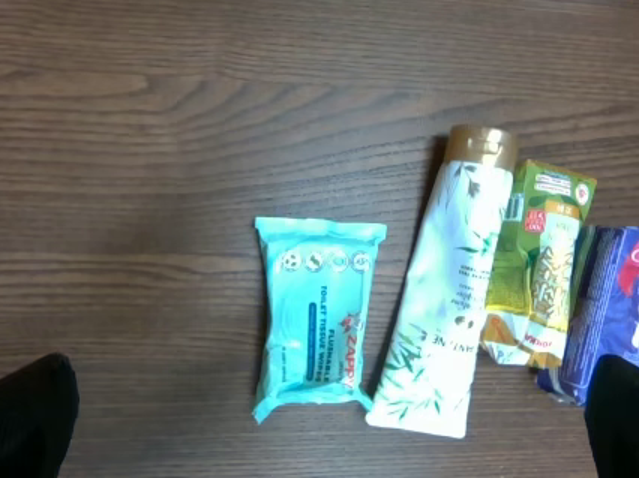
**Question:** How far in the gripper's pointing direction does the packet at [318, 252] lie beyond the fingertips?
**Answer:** about 0.202 meters

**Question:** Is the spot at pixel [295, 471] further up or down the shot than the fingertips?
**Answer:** down

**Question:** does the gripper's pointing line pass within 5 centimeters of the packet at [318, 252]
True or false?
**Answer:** false

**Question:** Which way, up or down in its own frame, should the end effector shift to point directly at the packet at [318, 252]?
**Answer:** down

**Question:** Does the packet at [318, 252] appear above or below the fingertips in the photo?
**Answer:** above

